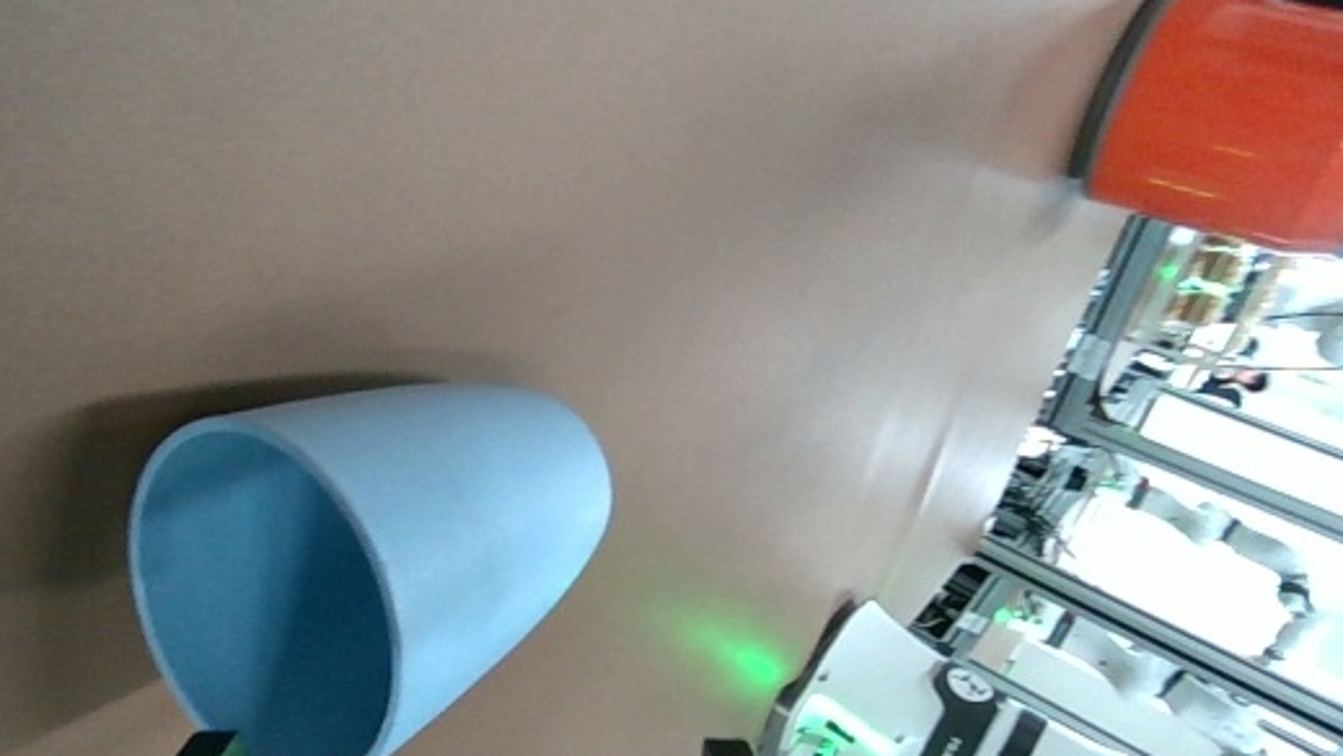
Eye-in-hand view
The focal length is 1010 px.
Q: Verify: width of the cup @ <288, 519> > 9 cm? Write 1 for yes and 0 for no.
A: 0
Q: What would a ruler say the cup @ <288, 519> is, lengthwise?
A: 10.3 cm
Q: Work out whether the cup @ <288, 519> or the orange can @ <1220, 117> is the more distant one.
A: the orange can
